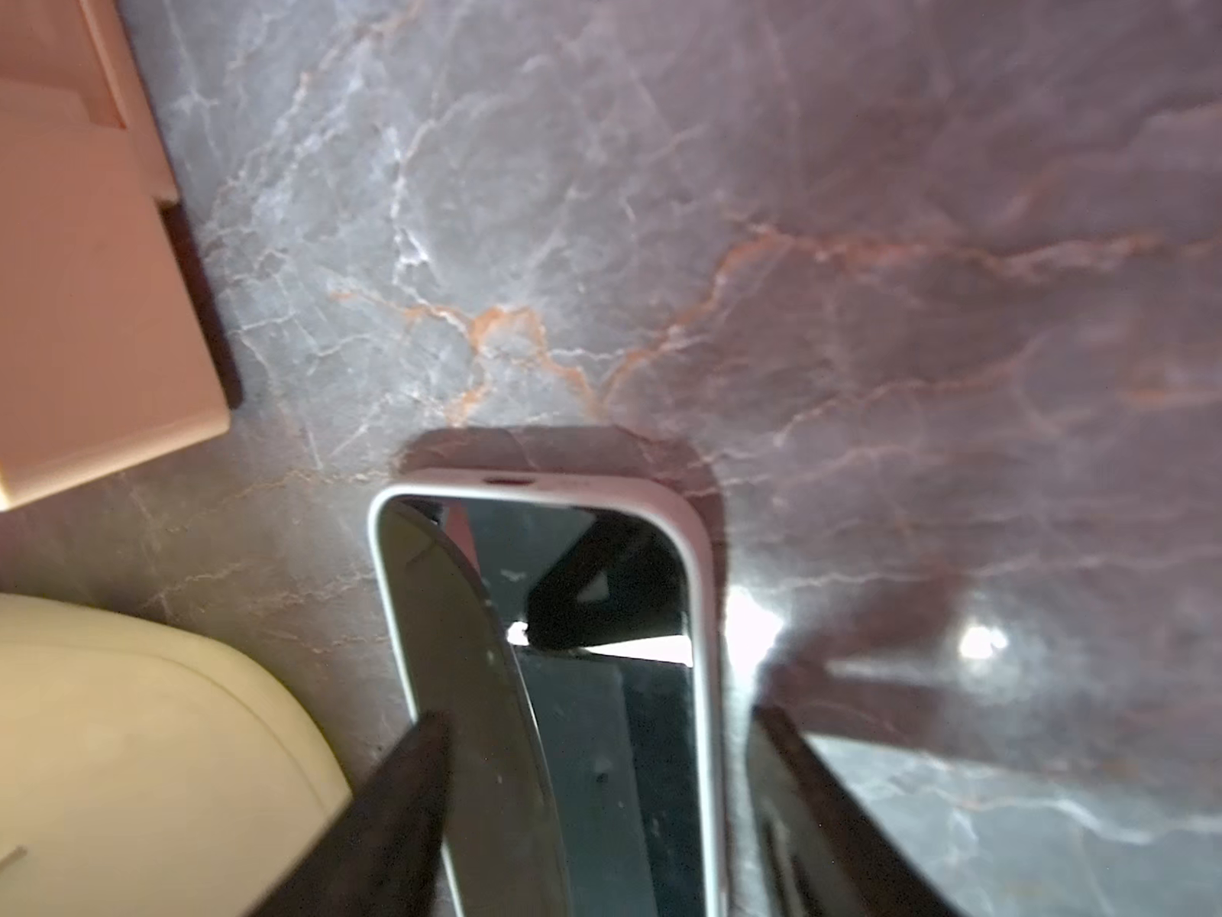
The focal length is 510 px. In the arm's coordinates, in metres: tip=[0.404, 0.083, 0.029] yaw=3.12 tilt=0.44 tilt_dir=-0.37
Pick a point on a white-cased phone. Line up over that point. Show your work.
White-cased phone: pixel (565, 571)
Where the gripper would land: (618, 700)
Gap right in the picture ≈ -0.011 m
Gap up in the picture ≈ 0.027 m
Picture right, in the arm's axes = (cos(yaw), sin(yaw)) = (cos(3.12), sin(3.12)) = (-1.000, 0.022)
Picture up, in the arm's axes = (-sin(yaw), cos(yaw)) = (-0.022, -1.000)
Move = gap right * picture right + gap up * picture up = -0.011 * (-1.000, 0.022) + 0.027 * (-0.022, -1.000) = (0.010, -0.027) m
New position = tip + move = (0.404, 0.083) + (0.010, -0.027) = (0.414, 0.056) m
Distance to move = sqrt(0.010^2 + (-0.027)^2) = 0.029 m
Lined up already (within 0.02 m)? 0.029 >= 0.02, so no
